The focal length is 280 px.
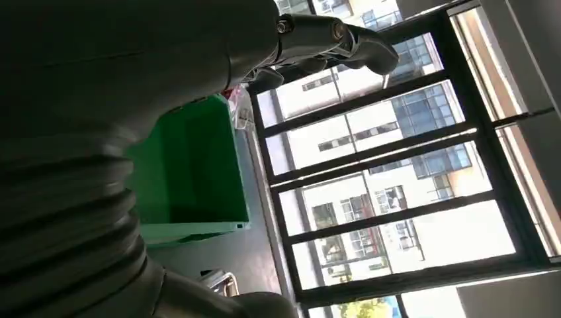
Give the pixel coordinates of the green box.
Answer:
(188, 172)

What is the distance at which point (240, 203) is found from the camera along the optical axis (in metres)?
0.502
